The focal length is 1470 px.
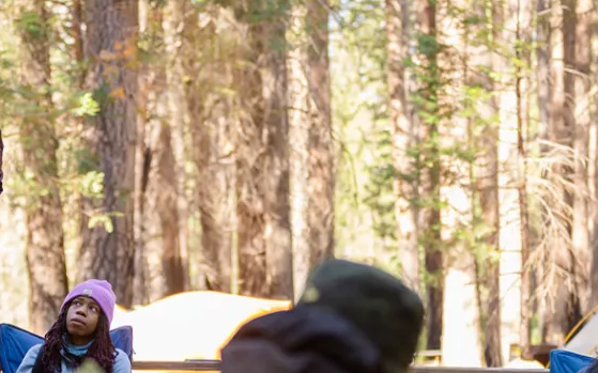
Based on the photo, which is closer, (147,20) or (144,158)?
(147,20)

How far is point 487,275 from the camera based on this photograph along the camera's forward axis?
25896 mm

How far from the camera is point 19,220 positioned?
27.3 m

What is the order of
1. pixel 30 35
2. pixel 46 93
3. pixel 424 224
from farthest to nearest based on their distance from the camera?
pixel 424 224 > pixel 30 35 > pixel 46 93

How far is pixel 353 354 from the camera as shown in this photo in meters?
2.62

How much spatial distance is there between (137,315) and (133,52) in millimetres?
2425

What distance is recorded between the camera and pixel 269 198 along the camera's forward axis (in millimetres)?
20423

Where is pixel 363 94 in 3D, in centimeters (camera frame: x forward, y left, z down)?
(4424, -190, -274)

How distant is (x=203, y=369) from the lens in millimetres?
8504

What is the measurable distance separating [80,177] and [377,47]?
16.4 meters

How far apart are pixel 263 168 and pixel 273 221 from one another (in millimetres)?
779

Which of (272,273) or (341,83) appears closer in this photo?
(272,273)

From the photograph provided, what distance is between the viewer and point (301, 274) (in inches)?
1303

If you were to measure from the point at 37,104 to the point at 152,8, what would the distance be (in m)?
3.47

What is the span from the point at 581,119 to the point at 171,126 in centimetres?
847

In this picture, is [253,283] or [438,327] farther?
[438,327]

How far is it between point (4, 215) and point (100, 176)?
56.5 ft

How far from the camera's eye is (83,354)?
19.1 feet

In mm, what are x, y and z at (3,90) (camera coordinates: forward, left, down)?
(12116, 2455, -804)

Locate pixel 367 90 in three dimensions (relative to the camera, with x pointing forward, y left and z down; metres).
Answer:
(43.12, -1.98, -2.80)

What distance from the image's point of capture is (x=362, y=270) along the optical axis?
2.84 m

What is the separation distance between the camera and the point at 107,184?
14520 millimetres

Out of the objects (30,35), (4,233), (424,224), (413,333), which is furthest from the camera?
(4,233)
